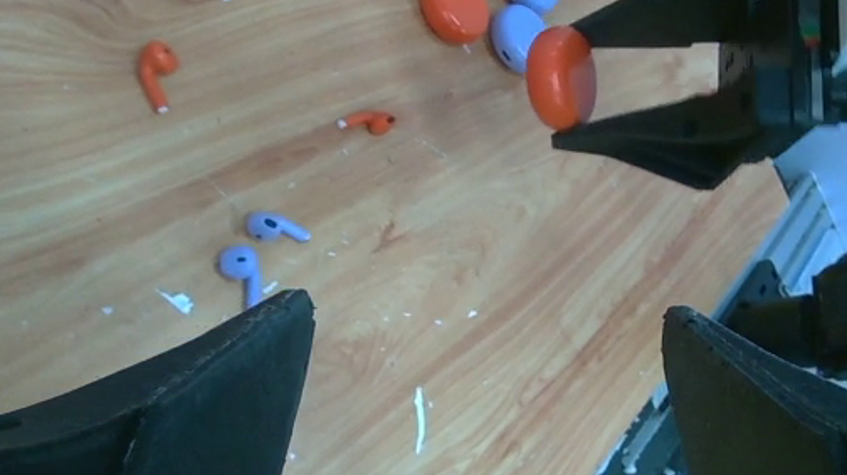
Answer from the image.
Prompt: depth from camera for the orange-red puck near (562,76)
Response: ~298 millimetres

Prompt: What is the lateral distance, with direction, from the gripper tips to the orange-red puck near (562,76)?
Response: right: 32 millimetres

Prompt: Forward gap along the gripper's pointing direction between gripper tips and the orange earbud near (158,61)?
Response: ~160 millimetres

Prompt: Is the tool tip left of the orange earbud near (158,61)?
Response: no

